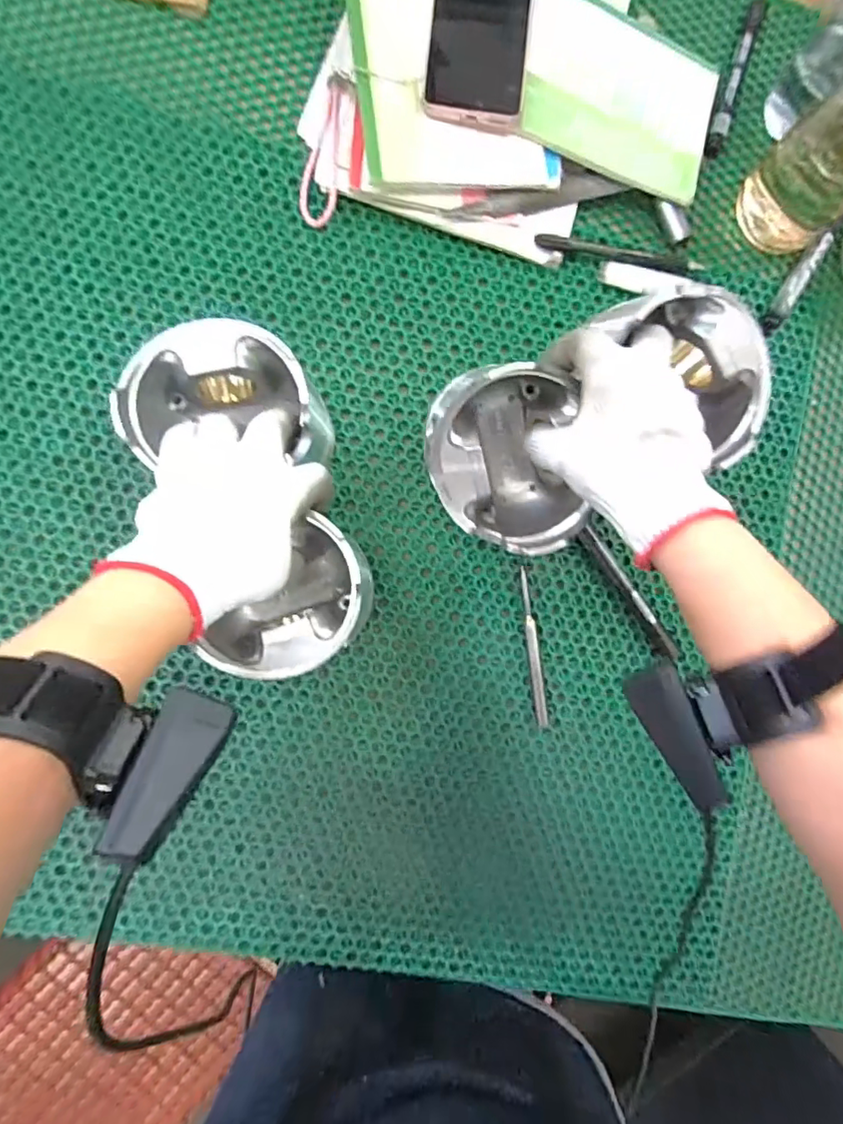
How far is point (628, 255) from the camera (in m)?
0.46
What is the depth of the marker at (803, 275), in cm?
48.5
